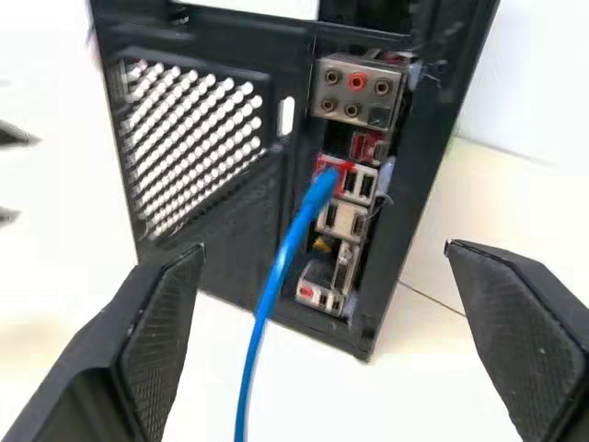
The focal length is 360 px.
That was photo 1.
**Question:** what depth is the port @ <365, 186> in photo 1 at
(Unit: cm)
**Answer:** 17.1 centimetres.

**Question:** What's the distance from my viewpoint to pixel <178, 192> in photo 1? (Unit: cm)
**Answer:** 21.5 centimetres.

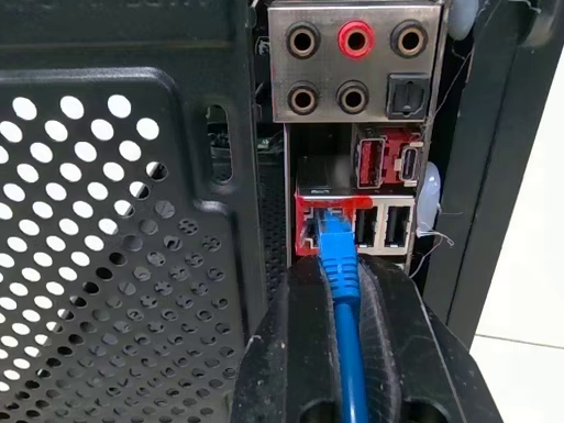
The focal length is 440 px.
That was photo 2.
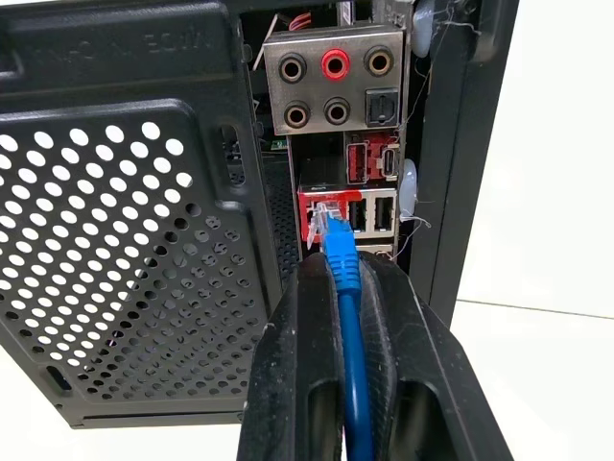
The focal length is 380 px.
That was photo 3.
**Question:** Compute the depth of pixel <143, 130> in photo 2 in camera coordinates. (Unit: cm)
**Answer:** 10.1 centimetres.

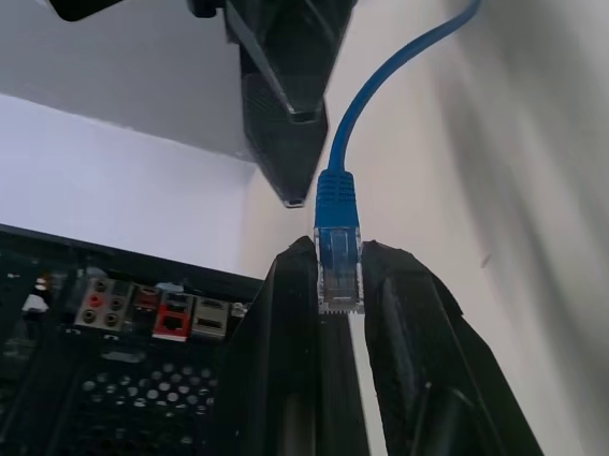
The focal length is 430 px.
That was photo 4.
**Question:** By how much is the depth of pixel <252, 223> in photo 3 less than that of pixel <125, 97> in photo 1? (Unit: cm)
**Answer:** 6.7 centimetres.

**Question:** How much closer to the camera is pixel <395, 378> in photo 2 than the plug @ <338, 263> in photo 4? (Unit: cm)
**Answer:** 3.6 centimetres.

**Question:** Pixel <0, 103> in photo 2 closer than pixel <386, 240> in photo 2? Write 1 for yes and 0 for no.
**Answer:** 1

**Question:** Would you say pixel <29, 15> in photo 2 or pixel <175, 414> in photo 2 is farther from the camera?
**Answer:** Pixel <175, 414> in photo 2.

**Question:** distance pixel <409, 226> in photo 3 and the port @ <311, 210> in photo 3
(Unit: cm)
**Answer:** 3.4 centimetres.

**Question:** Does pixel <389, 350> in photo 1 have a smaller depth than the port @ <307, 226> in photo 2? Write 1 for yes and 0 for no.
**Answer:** 0

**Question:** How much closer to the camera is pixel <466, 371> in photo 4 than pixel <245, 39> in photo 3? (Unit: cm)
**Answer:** 3.6 centimetres.

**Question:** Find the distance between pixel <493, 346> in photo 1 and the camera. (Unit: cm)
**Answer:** 8.0 centimetres.

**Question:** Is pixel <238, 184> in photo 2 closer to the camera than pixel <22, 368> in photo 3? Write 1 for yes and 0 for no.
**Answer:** 1

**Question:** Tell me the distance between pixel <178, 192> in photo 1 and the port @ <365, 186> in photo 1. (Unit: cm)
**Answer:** 11.1 centimetres.

